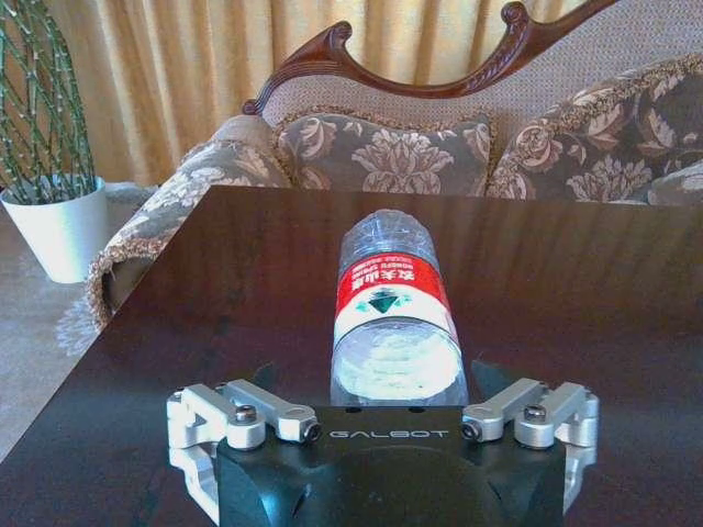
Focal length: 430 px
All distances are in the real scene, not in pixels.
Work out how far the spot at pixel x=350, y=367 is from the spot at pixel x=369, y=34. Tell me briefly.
Best guess: 2.01 m.
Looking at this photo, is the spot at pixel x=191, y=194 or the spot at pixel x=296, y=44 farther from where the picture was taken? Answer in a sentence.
The spot at pixel x=296, y=44 is the more distant one.
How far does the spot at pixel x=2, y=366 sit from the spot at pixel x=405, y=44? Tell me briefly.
1.94 m or so.
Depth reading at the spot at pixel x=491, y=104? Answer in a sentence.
I'd estimate 1.49 m.
